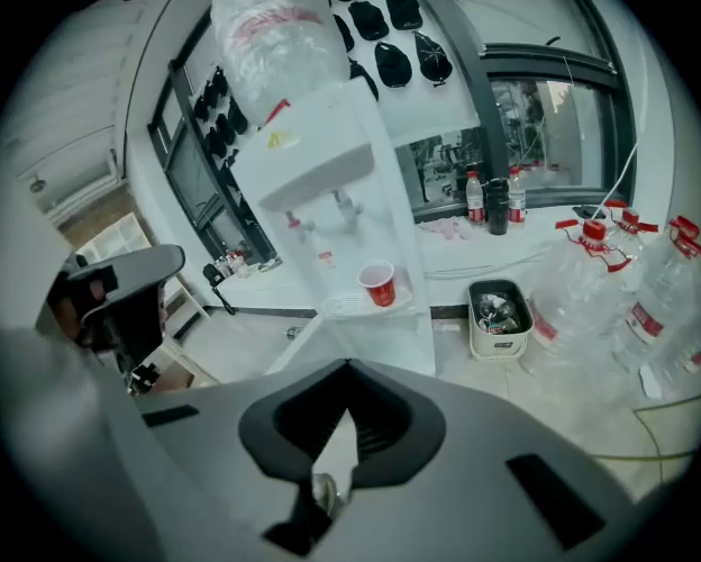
(1) Which is the more distant of the red cup at column 379, row 284 and pixel column 207, row 309?
Solution: pixel column 207, row 309
(2) Pixel column 343, row 308 farther than pixel column 249, row 153 by? Roughly is fine. Spell it out.
Solution: seventeen centimetres
(3) How much is the distance from the red cup at column 379, row 284 to pixel column 458, row 169? Roughly is fine. Spell it out.
Solution: eighty centimetres
(4) Please tell me the depth of pixel column 449, row 316 as seen from the camera. Roughly is fine. Spell it out.
Solution: seventy-two centimetres
(5) Quick one: depth of pixel column 458, row 169? Roughly is fine. Spell it out.
Solution: sixty-five centimetres
(6) Distance between pixel column 449, row 316 and pixel column 207, row 309 please
Roughly is fine. Spell it out.
Solution: three hundred twelve centimetres
